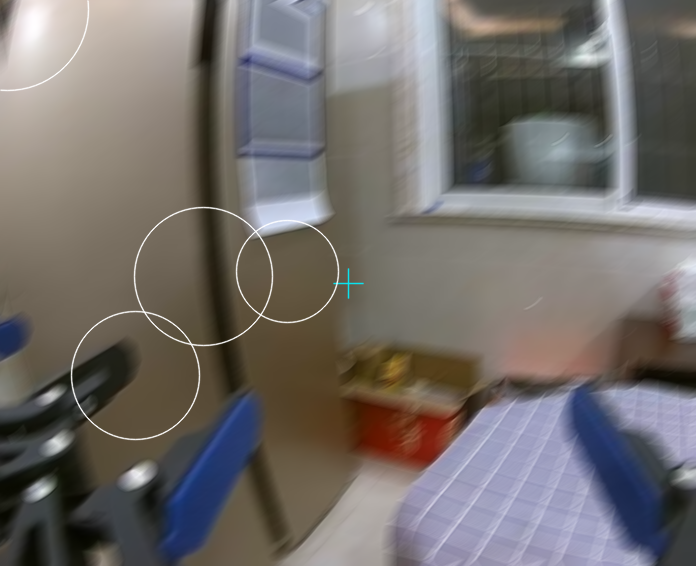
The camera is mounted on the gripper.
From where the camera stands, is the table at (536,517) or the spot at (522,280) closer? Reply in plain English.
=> Of the two, the table at (536,517) and the spot at (522,280), the one nearest the camera is the table at (536,517).
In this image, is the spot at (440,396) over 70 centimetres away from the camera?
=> yes
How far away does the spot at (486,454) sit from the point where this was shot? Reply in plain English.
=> The distance from the camera to the spot at (486,454) is 45.4 centimetres.
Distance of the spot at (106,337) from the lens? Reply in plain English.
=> The camera is separated from the spot at (106,337) by 58.8 centimetres.
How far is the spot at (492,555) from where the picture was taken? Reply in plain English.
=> Measured from the camera, the spot at (492,555) is 29.5 centimetres away.
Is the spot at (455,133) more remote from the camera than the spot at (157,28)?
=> yes
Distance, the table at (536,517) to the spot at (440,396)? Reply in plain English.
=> Between the table at (536,517) and the spot at (440,396), the distance is 116.6 centimetres.
